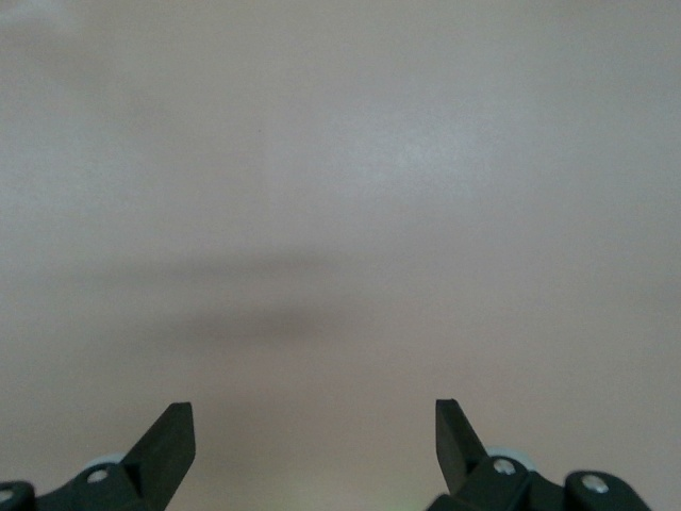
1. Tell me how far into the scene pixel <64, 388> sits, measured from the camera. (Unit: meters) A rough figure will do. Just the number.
0.66
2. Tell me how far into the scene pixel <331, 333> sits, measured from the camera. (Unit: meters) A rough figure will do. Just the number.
0.64
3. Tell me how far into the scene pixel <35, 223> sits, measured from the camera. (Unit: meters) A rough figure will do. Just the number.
0.62
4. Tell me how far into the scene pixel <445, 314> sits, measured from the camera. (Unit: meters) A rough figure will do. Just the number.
0.64
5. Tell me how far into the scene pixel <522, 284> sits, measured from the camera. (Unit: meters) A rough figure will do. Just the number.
0.63
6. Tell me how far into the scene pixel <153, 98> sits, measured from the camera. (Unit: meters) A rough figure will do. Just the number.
0.60
